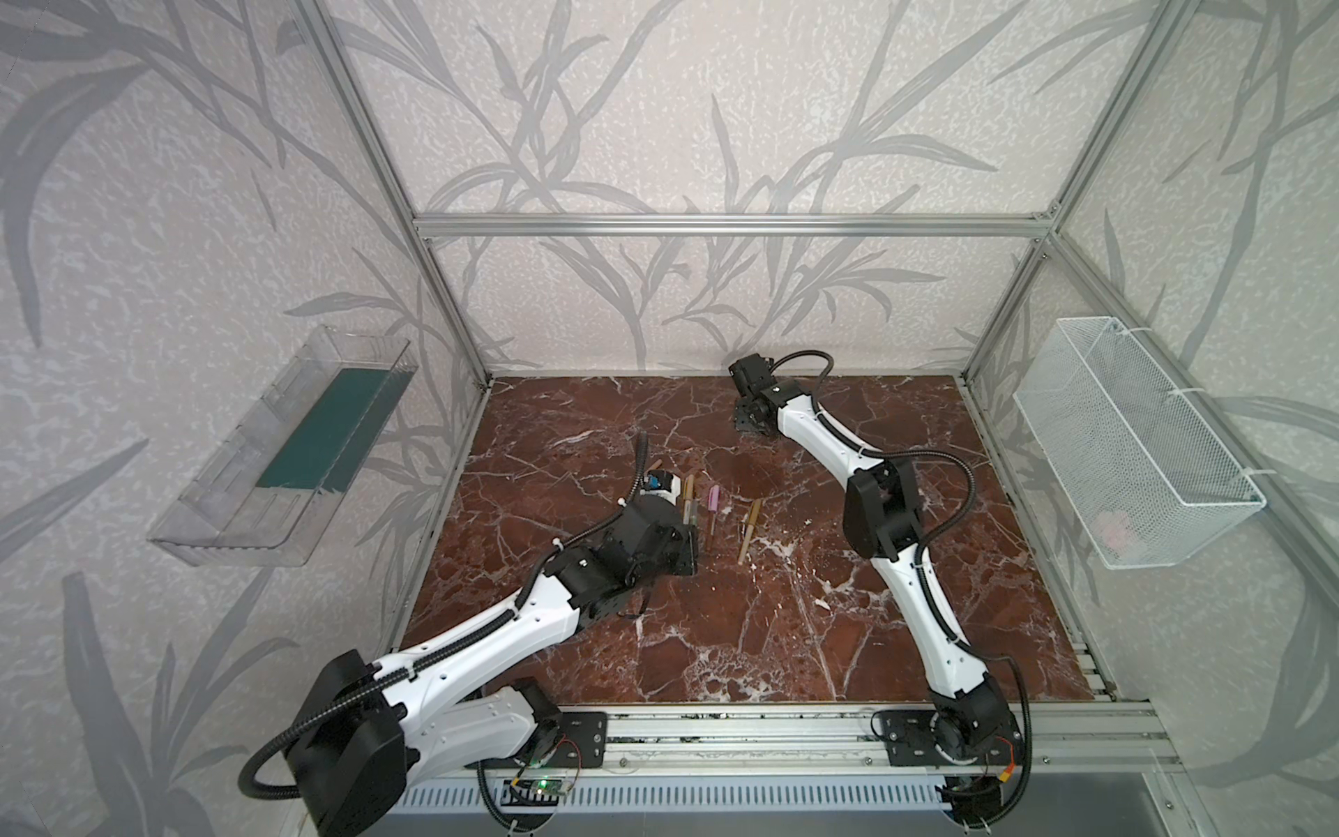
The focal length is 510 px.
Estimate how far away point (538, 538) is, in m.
0.97
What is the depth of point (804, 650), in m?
0.84
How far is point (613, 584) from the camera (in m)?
0.57
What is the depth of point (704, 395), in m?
1.21
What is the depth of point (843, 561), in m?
0.94
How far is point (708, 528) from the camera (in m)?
0.98
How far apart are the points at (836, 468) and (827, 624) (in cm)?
31.7
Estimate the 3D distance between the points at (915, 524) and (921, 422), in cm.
52.6
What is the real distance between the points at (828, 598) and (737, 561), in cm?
17.0
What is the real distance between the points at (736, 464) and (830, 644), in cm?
39.5
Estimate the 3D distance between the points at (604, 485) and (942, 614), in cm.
64.7
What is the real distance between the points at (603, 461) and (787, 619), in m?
0.48
